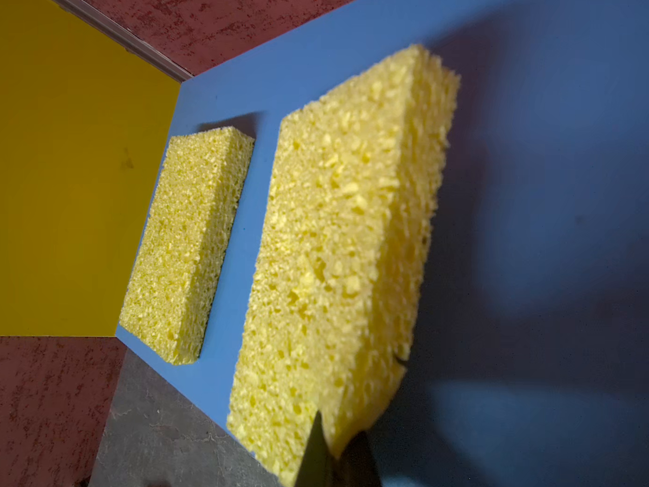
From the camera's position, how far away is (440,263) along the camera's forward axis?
0.329 ft

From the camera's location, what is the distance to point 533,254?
0.085 metres

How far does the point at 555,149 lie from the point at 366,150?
2.08 inches

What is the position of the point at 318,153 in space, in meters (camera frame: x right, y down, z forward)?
(-0.002, -0.029, 0.110)

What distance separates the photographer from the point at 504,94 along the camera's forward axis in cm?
9.9

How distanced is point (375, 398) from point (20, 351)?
65.7 cm

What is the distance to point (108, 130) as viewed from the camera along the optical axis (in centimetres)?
23.4

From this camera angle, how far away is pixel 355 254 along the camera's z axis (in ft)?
0.289

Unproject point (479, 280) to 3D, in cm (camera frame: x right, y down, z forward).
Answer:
(4.6, 1.0, 9.2)

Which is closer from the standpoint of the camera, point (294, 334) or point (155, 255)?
point (294, 334)

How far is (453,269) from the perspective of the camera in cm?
9.7

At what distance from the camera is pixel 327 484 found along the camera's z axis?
0.216ft

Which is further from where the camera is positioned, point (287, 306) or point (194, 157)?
point (194, 157)

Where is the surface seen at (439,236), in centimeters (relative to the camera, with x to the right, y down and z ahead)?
(3.8, -0.2, 10.2)

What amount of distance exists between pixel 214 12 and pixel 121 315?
1.314 ft

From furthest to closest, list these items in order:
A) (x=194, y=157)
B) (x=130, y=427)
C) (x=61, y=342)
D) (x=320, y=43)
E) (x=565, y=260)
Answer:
(x=61, y=342)
(x=130, y=427)
(x=194, y=157)
(x=320, y=43)
(x=565, y=260)

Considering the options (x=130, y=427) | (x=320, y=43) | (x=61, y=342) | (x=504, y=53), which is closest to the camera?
(x=504, y=53)

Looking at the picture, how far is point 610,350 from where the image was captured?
2.82 inches

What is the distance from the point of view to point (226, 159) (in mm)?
170

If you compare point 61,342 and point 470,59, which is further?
point 61,342

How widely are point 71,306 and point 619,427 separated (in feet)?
0.960

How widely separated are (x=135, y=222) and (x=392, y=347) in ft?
0.791

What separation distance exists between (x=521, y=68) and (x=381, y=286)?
0.258 feet
